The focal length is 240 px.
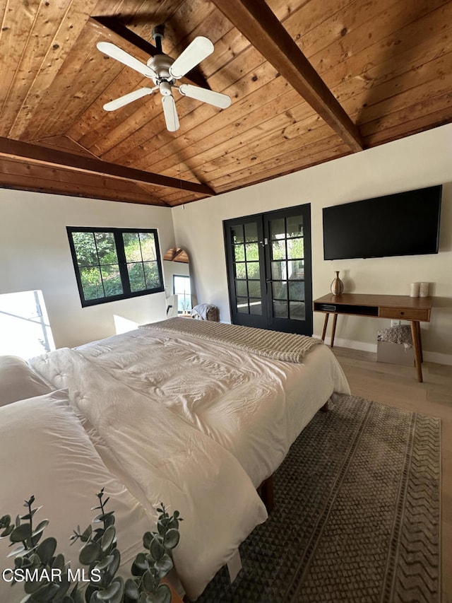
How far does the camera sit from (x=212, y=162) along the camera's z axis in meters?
3.40

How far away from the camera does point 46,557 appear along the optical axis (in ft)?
1.36

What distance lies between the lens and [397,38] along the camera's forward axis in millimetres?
1725

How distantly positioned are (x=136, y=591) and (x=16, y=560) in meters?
0.20

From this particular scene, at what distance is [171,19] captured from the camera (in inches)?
69.2

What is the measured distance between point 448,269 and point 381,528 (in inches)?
93.6

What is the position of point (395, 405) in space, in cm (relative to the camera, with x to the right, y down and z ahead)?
(141, 86, 203)

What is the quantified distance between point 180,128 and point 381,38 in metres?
1.96

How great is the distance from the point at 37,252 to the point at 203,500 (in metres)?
3.67

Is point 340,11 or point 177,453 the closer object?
point 177,453

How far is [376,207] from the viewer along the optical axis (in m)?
2.63

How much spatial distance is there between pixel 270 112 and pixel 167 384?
8.84 feet

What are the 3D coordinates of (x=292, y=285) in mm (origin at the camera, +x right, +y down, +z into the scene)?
(986, -230, 3605)

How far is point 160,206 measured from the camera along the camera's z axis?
461 cm

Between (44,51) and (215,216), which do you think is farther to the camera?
(215,216)

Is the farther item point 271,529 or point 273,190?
point 273,190

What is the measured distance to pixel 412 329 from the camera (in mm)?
2277

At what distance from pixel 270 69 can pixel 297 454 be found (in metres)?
2.96

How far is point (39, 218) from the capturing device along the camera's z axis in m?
3.23

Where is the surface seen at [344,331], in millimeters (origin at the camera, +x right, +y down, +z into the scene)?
(1558, 400, 3215)

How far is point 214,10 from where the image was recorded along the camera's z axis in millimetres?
1676

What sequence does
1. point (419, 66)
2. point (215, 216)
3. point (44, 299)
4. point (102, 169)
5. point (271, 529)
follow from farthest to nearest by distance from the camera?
point (215, 216) → point (44, 299) → point (102, 169) → point (419, 66) → point (271, 529)

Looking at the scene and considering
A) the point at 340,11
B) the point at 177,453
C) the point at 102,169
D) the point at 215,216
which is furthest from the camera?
the point at 215,216
